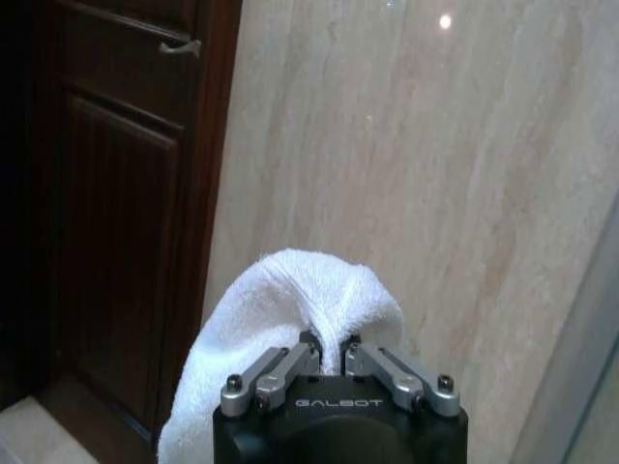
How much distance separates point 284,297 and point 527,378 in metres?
0.353

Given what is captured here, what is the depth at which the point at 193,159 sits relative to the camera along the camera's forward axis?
543 mm

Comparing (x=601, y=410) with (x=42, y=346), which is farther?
(x=42, y=346)

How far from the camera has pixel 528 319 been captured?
38.6 cm

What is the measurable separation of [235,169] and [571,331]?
487mm

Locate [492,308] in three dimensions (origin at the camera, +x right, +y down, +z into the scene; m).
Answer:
(0.229, 0.072, 0.399)

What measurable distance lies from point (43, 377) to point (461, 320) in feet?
4.213

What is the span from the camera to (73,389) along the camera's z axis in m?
0.976

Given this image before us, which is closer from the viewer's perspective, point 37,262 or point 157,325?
point 157,325

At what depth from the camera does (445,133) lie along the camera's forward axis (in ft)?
1.304

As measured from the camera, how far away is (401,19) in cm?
40.2

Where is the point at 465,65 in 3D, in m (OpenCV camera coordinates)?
(0.185, -0.154, 0.381)

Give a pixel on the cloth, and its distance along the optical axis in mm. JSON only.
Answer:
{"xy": [280, 320], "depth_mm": 225}

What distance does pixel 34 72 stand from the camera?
0.861 metres

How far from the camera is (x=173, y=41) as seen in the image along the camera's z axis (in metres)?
0.672

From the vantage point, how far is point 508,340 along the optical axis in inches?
15.61

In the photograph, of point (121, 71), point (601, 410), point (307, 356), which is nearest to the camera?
point (307, 356)

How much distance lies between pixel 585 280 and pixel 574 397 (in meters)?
0.099
